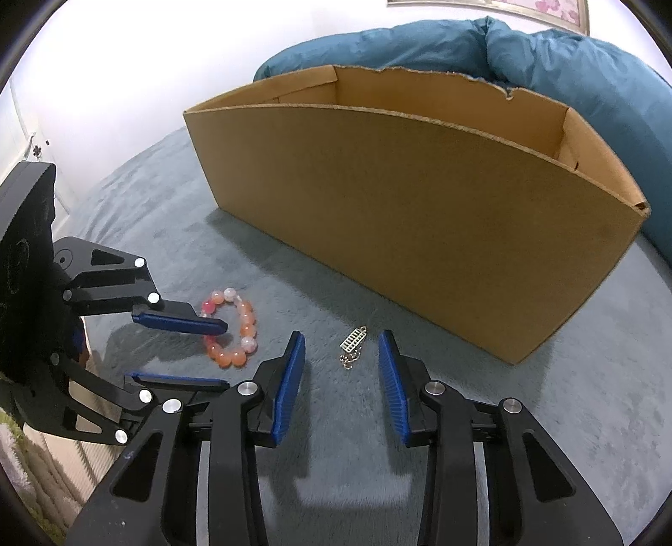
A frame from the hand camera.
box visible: Yep.
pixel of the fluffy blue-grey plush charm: Fluffy blue-grey plush charm not found.
